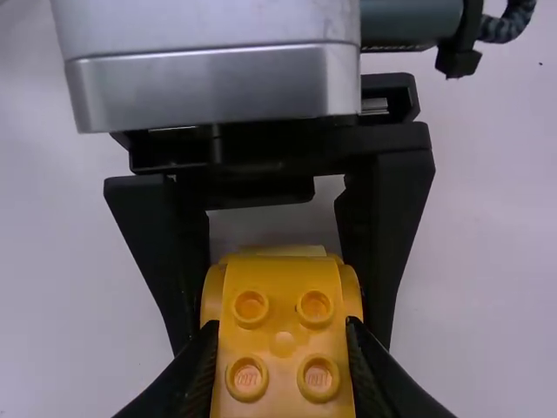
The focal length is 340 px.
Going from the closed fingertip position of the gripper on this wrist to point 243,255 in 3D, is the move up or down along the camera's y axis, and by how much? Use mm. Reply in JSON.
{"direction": "up", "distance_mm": 22}

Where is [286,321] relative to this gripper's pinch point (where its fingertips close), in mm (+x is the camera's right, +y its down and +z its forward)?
(1, -7, -6)

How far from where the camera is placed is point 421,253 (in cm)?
15.9

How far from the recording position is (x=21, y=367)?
13.1cm

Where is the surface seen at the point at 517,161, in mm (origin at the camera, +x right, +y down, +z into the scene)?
(137, -30, 195)

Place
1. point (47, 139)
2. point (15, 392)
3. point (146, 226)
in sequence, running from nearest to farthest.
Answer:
point (146, 226) < point (15, 392) < point (47, 139)

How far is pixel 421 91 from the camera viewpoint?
0.235 meters

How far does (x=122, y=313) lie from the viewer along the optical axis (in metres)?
0.143

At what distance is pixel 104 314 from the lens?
5.62 inches

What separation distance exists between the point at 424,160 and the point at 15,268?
0.178 m

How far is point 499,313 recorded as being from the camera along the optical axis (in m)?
0.142

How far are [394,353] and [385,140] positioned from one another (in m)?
0.085

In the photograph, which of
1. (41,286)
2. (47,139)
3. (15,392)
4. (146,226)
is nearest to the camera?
(146,226)

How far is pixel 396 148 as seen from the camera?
0.095 m

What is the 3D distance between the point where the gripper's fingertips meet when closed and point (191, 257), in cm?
3.6

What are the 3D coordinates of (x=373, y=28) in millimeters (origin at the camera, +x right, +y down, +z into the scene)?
(21, -41, 76)

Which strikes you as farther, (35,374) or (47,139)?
(47,139)

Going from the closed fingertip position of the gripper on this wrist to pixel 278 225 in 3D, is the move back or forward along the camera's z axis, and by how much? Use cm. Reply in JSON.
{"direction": "forward", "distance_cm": 7.5}

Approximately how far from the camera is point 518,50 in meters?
0.268

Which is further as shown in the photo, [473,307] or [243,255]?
[473,307]

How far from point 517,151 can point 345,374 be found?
18.7cm

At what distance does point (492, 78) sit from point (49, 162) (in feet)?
0.983

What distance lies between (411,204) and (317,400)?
0.058m

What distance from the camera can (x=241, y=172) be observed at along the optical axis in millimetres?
96

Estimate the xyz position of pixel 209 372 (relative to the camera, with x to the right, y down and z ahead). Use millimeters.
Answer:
(-16, 37, 79)

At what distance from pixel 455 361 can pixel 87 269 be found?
0.161m

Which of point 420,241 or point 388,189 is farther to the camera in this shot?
point 420,241
